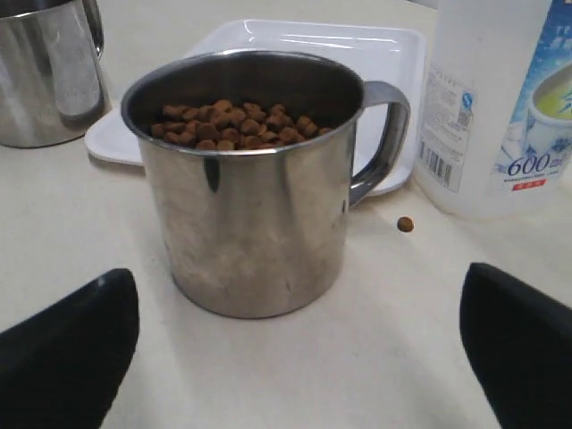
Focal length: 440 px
[request] the surface at (357, 138) vs the surface at (387, 371), which is further away
[reply] the surface at (357, 138)
[request] the surface at (173, 39) vs the surface at (38, 139), which is further away
[reply] the surface at (173, 39)
[request] the surface at (319, 31) vs the surface at (275, 195), which is further away
[reply] the surface at (319, 31)
[request] Could you estimate how far the surface at (199, 307) is from the camera, in millimetres?
[reply] 178 millimeters
